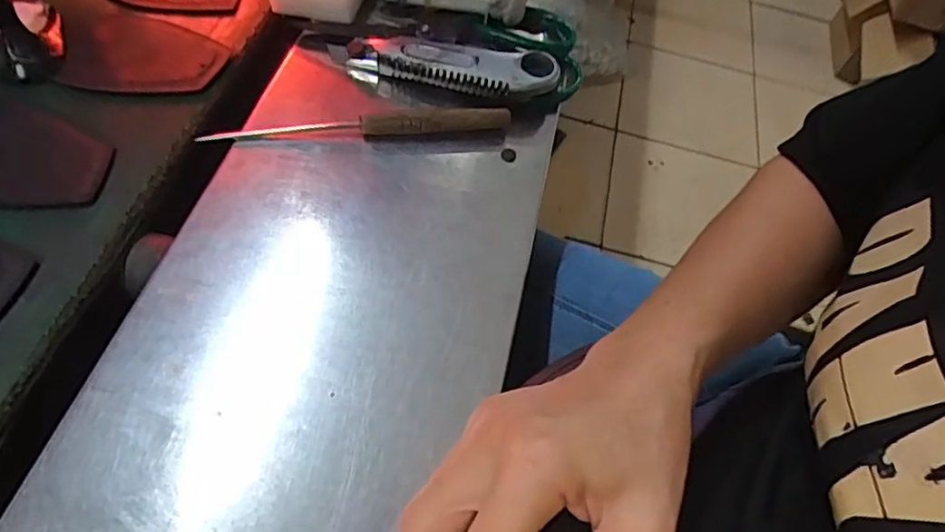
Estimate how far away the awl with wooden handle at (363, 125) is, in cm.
39.1
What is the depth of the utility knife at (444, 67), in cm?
42.1
